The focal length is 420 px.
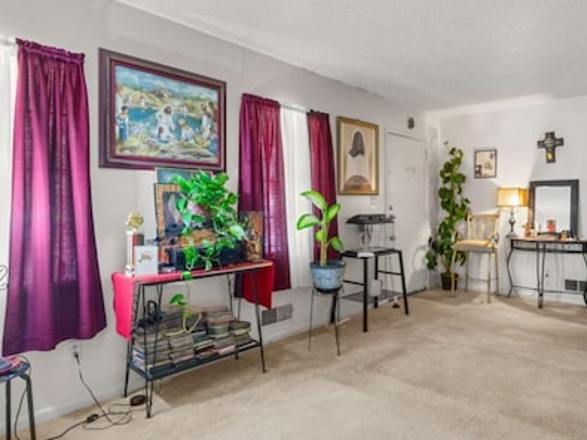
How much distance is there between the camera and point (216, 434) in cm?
229

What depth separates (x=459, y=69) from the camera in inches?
154

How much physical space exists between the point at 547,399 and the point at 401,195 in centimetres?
331

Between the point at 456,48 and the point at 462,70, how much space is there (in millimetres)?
616

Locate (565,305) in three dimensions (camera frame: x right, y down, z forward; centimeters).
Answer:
(329, 103, 460)

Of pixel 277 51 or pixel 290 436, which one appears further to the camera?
pixel 277 51

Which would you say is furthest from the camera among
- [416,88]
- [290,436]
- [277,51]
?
[416,88]

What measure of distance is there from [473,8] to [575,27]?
0.90 m

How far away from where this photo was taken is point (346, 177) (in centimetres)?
455

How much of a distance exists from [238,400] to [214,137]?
1.91 m

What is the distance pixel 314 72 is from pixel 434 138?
100 inches

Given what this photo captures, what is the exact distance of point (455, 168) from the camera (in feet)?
18.7

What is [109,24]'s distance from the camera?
291cm

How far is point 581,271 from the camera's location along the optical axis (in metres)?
4.58

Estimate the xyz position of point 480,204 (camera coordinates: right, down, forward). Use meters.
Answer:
(2.59, -0.22, 5.46)

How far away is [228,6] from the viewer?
291 centimetres

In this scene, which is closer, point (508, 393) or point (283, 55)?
point (508, 393)

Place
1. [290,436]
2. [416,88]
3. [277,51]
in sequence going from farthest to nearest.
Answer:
[416,88] → [277,51] → [290,436]

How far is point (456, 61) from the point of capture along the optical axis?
372 centimetres

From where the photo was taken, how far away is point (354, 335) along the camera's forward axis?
12.8 feet

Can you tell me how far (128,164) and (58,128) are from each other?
43 cm

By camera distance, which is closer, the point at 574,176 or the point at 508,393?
the point at 508,393

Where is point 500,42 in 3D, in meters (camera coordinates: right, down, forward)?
(1.68, -1.44, 3.21)
